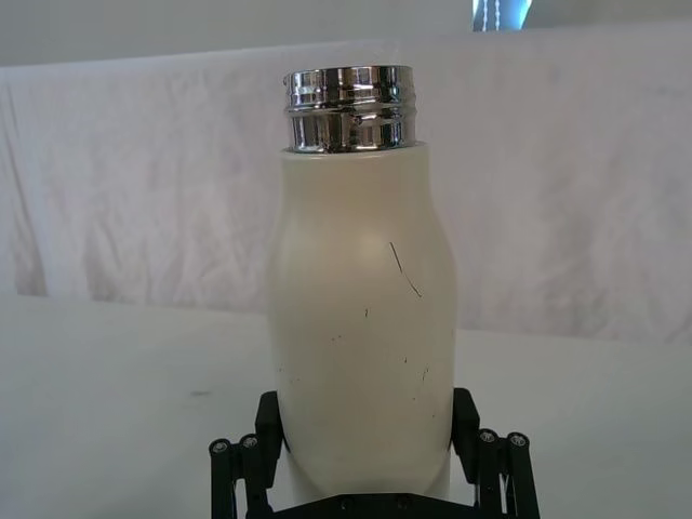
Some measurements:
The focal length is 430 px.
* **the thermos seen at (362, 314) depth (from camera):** 4.9 inches
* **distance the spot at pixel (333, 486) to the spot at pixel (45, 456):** 10.3 inches
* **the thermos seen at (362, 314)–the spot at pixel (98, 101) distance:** 23.2 inches
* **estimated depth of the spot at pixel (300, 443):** 5.9 inches
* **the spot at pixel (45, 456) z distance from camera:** 11.7 inches
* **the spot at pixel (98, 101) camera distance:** 21.8 inches
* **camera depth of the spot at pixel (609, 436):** 11.6 inches
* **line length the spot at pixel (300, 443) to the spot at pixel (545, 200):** 16.4 inches
